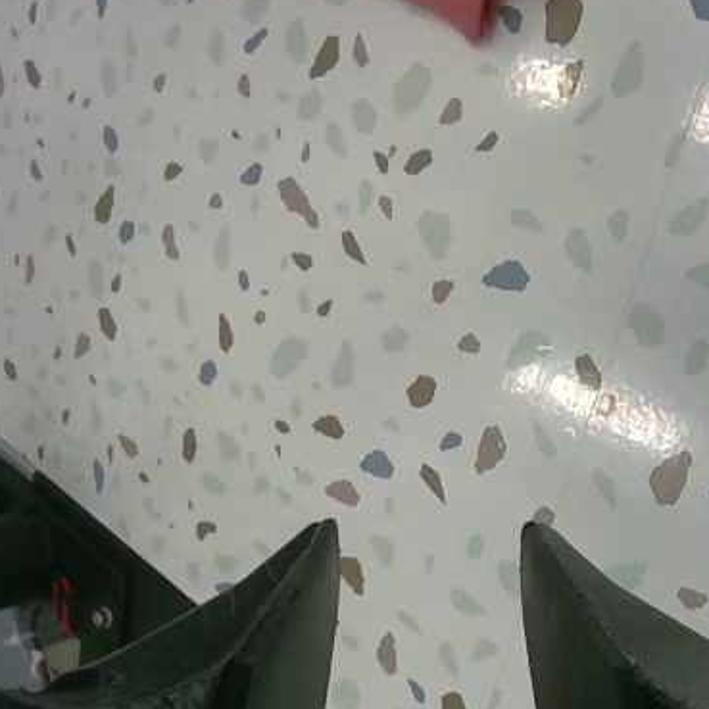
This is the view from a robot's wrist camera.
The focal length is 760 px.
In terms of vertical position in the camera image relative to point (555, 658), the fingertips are further up.
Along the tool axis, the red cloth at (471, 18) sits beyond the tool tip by 197 mm.
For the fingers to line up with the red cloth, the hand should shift 14 mm right.
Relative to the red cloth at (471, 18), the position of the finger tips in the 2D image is lower.
